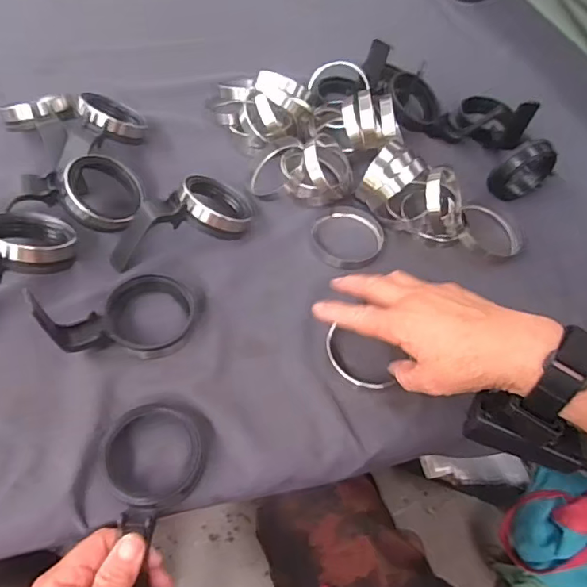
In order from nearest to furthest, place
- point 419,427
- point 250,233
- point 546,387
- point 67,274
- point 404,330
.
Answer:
point 546,387 < point 404,330 < point 419,427 < point 67,274 < point 250,233

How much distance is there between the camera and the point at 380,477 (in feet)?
2.73

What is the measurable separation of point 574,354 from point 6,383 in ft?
1.29

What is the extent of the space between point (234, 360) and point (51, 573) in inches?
7.22

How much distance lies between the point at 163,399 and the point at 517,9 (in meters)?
0.78

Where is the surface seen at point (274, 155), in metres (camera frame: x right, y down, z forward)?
(-0.020, -0.144, 0.525)

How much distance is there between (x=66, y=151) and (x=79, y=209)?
0.224 feet

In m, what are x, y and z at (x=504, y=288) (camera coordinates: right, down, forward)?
(0.213, -0.005, 0.506)

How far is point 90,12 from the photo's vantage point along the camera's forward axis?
0.73 metres

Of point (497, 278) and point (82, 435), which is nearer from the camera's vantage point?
point (82, 435)

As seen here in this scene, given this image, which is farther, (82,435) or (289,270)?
(289,270)

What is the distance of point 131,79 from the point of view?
0.62 m

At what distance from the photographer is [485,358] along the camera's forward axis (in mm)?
321

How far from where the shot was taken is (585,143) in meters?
0.60

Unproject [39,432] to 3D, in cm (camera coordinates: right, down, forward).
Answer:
(-18.3, 10.0, 36.1)

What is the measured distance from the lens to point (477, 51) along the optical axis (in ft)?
2.37

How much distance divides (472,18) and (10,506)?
2.757 ft

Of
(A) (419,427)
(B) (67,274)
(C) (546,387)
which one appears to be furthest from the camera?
(B) (67,274)

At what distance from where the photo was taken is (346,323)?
1.236 ft

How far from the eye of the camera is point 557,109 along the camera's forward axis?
0.63m

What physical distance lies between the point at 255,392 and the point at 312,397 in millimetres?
44

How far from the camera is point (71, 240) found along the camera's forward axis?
0.43m

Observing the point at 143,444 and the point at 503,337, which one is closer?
the point at 503,337
